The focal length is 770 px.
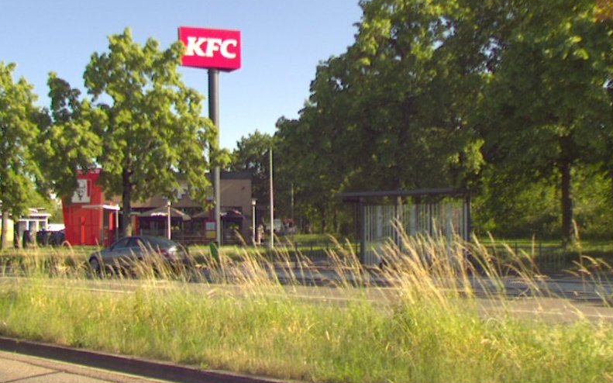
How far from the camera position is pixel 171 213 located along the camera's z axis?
2220 inches

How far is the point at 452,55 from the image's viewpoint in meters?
30.2

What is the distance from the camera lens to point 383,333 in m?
8.27

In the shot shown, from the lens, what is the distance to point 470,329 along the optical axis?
6.71 m

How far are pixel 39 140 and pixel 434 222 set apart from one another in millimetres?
23773

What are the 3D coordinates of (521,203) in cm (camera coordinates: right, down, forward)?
(1425, 83, 5334)

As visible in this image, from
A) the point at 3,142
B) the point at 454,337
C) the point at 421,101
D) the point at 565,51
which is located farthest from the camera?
the point at 3,142

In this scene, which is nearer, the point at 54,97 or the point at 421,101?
the point at 421,101

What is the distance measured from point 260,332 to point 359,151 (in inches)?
897

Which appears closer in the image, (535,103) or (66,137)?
(535,103)

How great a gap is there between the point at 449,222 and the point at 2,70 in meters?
33.8

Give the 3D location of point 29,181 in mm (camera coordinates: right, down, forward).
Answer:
(-17022, -574, 46025)

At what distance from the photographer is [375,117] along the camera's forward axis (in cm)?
2837

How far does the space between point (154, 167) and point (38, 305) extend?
2999 cm

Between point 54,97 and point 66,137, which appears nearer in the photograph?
point 66,137

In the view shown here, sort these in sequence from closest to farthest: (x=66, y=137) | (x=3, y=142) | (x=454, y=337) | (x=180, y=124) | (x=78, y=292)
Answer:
(x=454, y=337), (x=78, y=292), (x=66, y=137), (x=180, y=124), (x=3, y=142)

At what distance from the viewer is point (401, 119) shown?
97.1 ft

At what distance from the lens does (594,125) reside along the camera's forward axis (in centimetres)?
2210

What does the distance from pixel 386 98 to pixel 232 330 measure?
21.9 metres

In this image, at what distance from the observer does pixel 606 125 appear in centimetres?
2211

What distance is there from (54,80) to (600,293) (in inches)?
1224

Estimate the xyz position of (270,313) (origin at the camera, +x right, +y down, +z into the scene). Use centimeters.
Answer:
(-41, 130, 840)

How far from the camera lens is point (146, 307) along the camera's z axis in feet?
31.1
